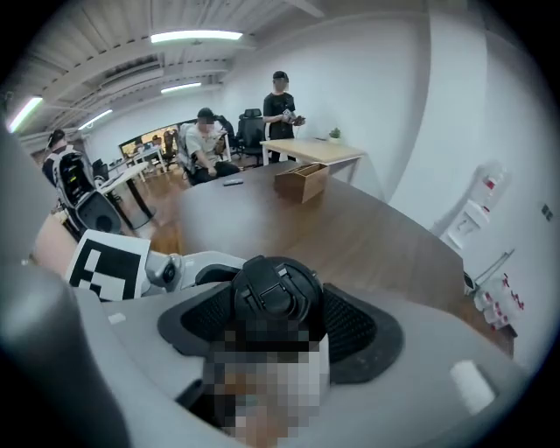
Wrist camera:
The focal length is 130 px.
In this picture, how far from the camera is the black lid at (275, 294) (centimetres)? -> 9.4 centimetres
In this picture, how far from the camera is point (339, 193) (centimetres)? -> 59.0 centimetres
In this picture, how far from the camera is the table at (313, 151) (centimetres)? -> 118.2 centimetres
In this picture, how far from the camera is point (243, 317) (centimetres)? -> 9.6 centimetres
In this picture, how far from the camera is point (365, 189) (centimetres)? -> 164.7 centimetres
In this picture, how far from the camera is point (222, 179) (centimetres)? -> 70.6 centimetres
